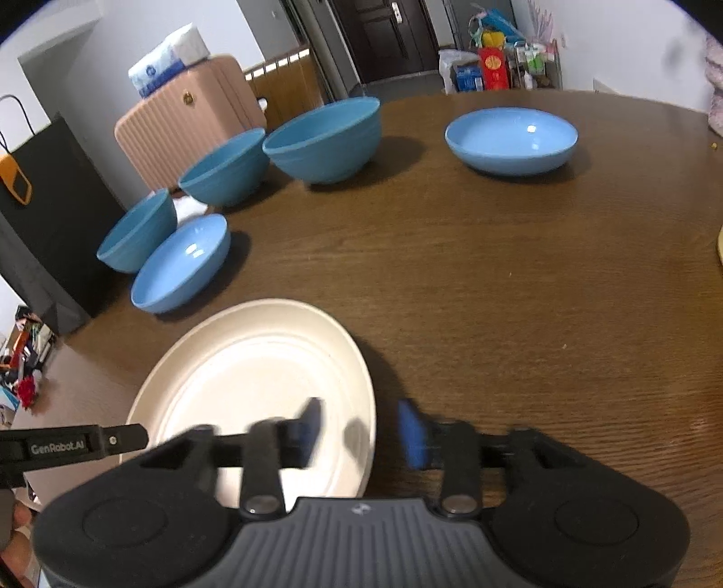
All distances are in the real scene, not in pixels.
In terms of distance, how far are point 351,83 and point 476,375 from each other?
4.699m

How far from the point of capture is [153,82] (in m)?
0.410

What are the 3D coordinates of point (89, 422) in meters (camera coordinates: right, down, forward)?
(-0.303, 0.107, 0.268)

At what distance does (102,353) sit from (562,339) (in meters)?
0.488

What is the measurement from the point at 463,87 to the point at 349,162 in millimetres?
1674

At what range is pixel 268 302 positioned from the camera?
0.675 feet

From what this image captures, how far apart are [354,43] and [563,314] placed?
4.827 meters

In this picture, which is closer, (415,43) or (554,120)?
(554,120)

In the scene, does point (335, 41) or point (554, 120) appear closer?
point (554, 120)

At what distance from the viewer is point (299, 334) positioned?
0.650 feet

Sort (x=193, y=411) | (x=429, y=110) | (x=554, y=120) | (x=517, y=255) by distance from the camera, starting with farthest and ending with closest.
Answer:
(x=429, y=110)
(x=554, y=120)
(x=517, y=255)
(x=193, y=411)

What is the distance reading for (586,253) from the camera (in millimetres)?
203

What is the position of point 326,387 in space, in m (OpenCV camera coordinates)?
(-0.020, 0.033, 0.175)

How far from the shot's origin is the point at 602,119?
321 millimetres

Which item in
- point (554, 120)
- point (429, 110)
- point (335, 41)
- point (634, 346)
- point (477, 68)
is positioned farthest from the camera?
point (335, 41)

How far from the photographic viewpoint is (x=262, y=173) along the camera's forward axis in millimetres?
426

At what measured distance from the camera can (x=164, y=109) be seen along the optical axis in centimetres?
46.3

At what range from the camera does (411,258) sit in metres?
0.253

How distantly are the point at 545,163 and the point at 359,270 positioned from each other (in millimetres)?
197

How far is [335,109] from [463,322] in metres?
0.359

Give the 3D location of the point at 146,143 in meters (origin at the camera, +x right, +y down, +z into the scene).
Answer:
(-0.465, -0.392, 0.530)

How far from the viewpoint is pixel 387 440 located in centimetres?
16.4

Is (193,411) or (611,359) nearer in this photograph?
(611,359)
